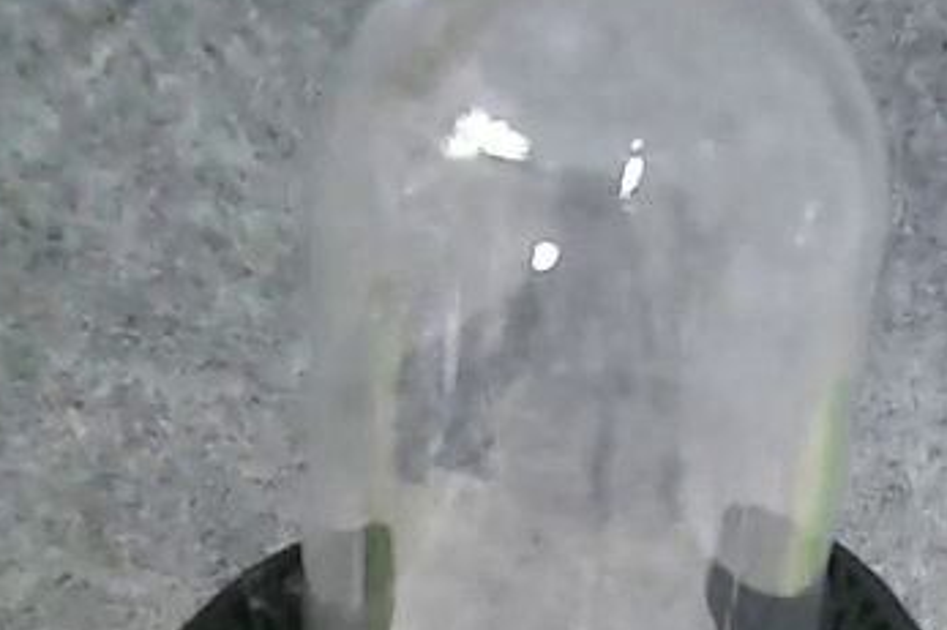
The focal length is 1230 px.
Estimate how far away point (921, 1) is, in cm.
17.0
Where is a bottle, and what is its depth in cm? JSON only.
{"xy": [601, 181], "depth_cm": 14.9}
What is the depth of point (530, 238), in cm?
14.9
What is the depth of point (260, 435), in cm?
16.0
